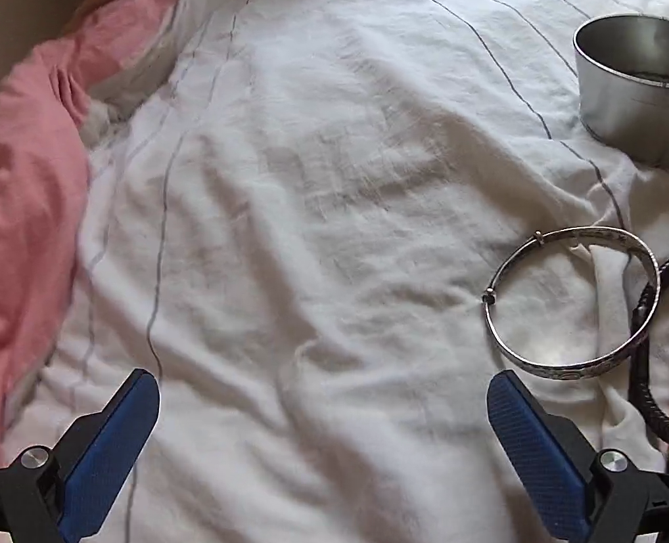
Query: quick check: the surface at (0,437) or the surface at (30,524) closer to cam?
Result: the surface at (30,524)
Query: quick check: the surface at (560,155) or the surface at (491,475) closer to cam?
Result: the surface at (491,475)
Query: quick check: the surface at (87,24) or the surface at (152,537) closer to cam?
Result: the surface at (152,537)
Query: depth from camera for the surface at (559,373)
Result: 11.5cm
